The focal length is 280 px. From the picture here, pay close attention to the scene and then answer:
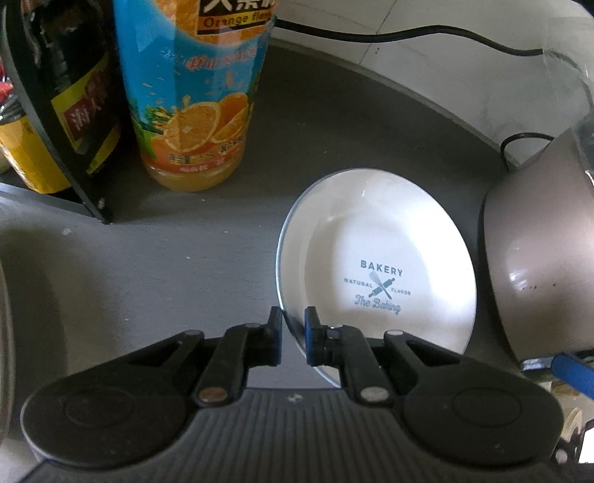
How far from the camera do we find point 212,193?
0.651 feet

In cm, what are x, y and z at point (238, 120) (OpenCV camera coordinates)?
(-3.3, -7.6, 15.0)

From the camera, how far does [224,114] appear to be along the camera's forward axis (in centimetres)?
13.5

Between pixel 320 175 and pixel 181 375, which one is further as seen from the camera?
pixel 320 175

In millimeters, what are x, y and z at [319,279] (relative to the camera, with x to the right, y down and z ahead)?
(17, 21, 175)

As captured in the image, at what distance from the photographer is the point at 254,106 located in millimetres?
238

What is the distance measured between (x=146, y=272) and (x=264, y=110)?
180 millimetres

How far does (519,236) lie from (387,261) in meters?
0.142

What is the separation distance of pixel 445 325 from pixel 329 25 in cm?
28.7

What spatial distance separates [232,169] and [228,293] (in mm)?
92

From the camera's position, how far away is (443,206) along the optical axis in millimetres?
258

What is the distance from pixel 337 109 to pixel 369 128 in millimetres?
40

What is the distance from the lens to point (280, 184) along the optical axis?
0.706ft

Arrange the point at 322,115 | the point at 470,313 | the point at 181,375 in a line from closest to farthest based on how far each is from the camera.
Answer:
the point at 181,375 < the point at 470,313 < the point at 322,115

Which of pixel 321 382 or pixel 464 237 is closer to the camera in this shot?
pixel 321 382

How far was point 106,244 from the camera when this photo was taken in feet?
0.538

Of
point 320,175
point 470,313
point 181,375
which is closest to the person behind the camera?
point 181,375

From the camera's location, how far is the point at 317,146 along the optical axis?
0.239 m

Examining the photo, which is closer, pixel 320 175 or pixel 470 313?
pixel 470 313

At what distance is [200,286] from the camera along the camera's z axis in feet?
0.571

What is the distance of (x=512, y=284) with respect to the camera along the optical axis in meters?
0.193

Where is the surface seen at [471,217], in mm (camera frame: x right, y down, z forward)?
(204, -34, 266)

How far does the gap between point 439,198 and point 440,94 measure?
127mm
